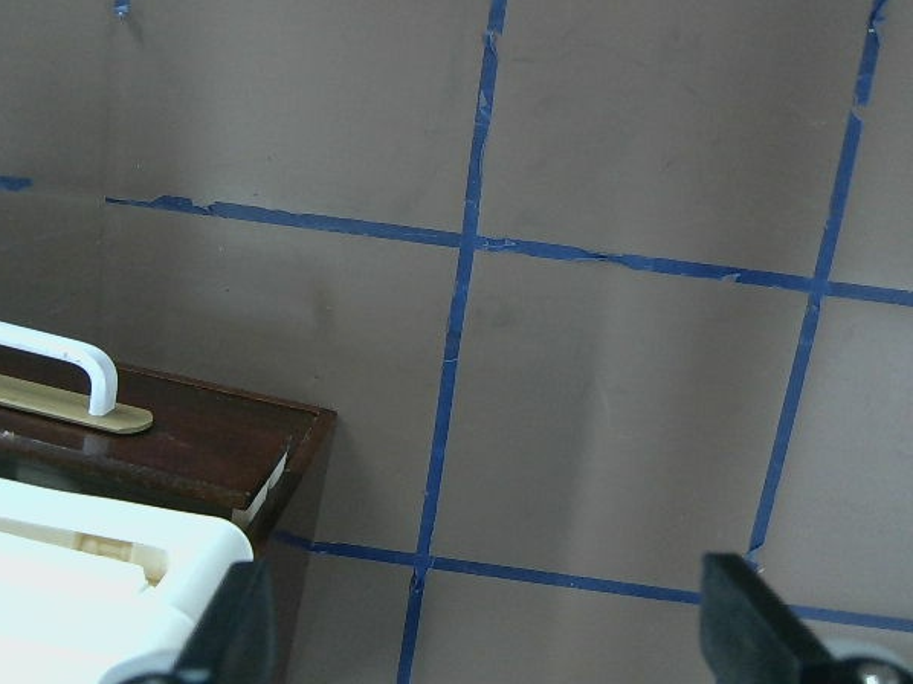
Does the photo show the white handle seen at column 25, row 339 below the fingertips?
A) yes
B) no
B
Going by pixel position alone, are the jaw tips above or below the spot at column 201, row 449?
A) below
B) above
A
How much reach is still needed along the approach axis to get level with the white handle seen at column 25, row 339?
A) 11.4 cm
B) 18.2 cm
B
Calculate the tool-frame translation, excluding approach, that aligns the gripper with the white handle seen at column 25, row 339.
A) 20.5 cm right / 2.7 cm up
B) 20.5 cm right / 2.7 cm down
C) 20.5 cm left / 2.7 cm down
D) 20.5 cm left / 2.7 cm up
D
